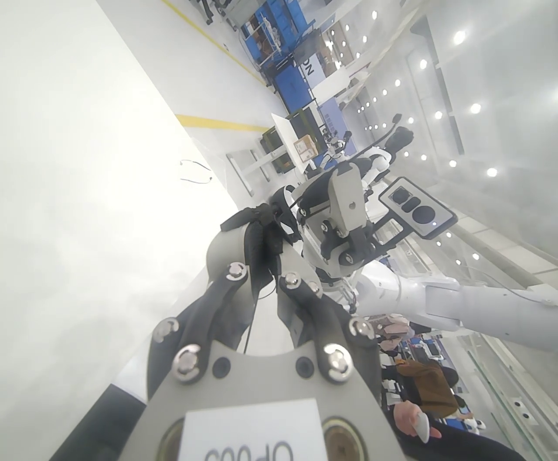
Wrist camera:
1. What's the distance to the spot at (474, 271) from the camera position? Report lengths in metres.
4.86
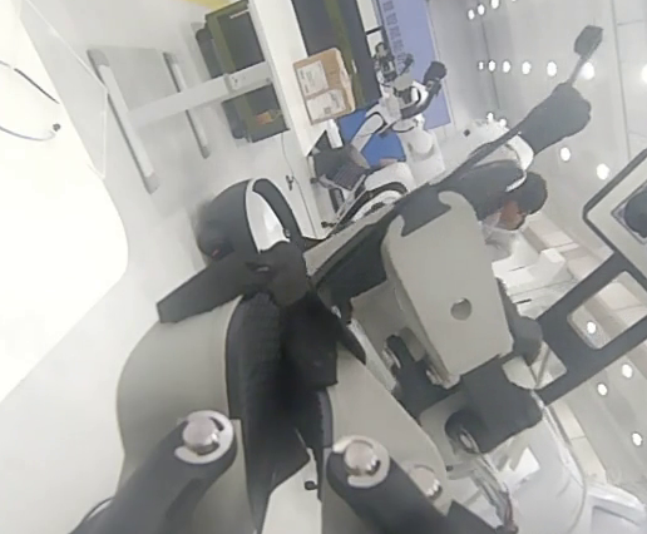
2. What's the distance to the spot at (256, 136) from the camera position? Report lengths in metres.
3.32
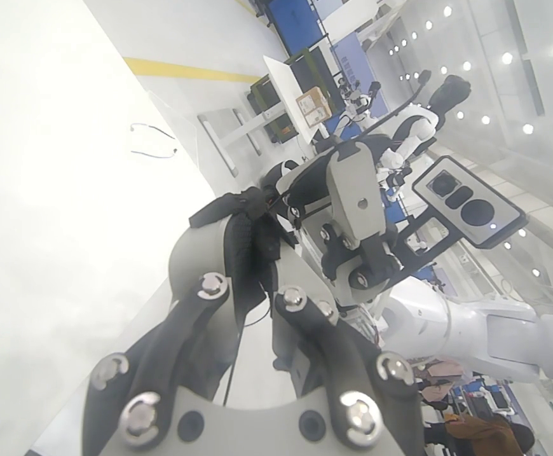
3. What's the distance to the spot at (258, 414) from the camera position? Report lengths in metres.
0.06
